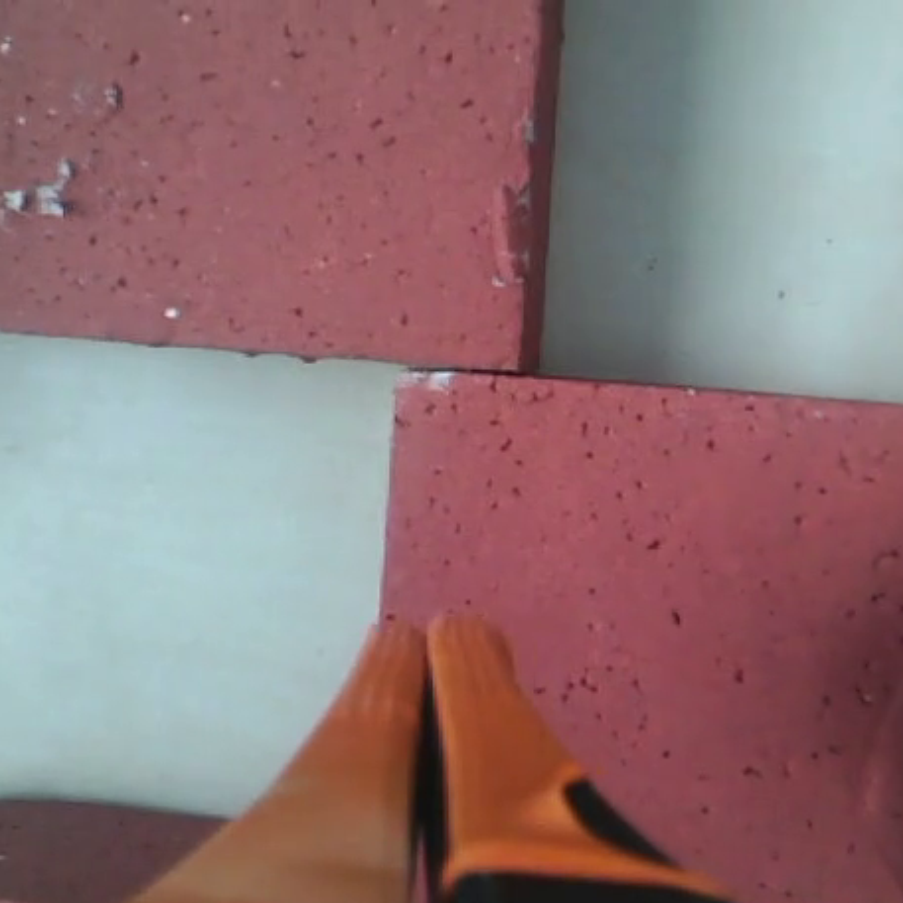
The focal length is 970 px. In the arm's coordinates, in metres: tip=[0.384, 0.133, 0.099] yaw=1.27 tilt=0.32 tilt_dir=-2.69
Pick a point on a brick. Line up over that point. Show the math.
Brick: pixel (309, 178)
Going straight down, the gripper lands at: (507, 555)
Error right in the picture ≈ -0.042 m
Error up in the picture ≈ 0.071 m
Picture right, in the arm's axes = (cos(yaw), sin(yaw)) = (cos(1.27), sin(1.27)) = (0.296, 0.955)
Picture up, in the arm's axes = (-sin(yaw), cos(yaw)) = (-0.955, 0.296)
Move = error right * picture right + error up * picture up = -0.042 * (0.296, 0.955) + 0.071 * (-0.955, 0.296) = (-0.080, -0.019) m
Target = tip + move = (0.384, 0.133) + (-0.080, -0.019) = (0.304, 0.114) m
Distance to move = sqrt((-0.080)^2 + (-0.019)^2) = 0.082 m
Already lined up (within 0.02 m)? 0.082 >= 0.02, so no
